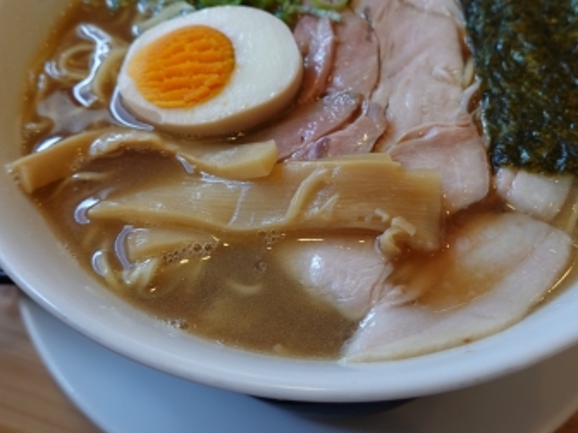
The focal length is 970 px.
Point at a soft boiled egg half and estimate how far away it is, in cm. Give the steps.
Location: (212, 73)
Endpoints: (116, 86), (301, 57)
Size in the image = √((301 − 116)² + (86 − 57)²) = 187 px
True size ≈ 5.4 cm
Depth = focal length × true size / size in the image = 970 × 5.4 / 187 = 28.0 cm
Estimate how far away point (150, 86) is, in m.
0.275
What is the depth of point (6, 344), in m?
0.253
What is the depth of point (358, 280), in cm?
23.9
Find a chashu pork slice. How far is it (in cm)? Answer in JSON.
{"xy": [422, 64], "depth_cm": 29.0}
